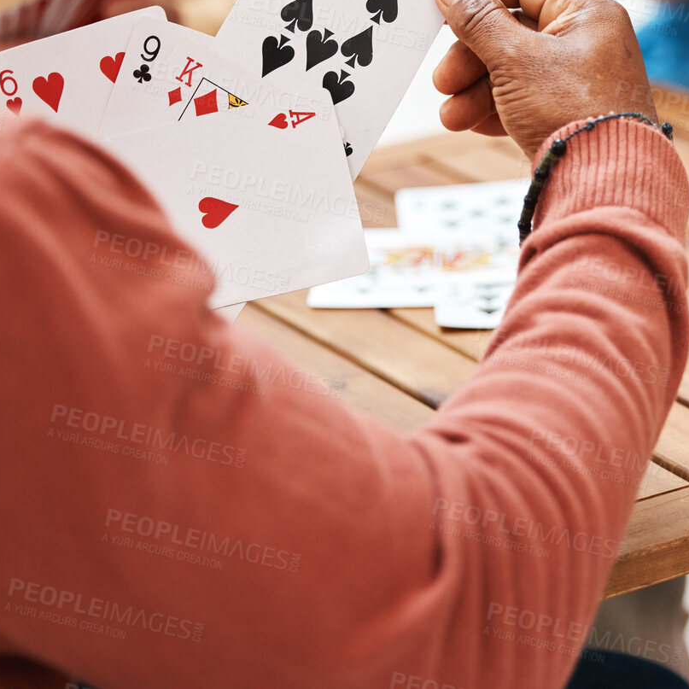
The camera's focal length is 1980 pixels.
Q: Give me the range from the camera to the playing card at 336,20. In inches, please. No need to be exact. Just the number.
A: 29
Q: Camera-to-beaded bracelet at 557,157 range, in inches? No need to be exact. Just the number.
A: 27
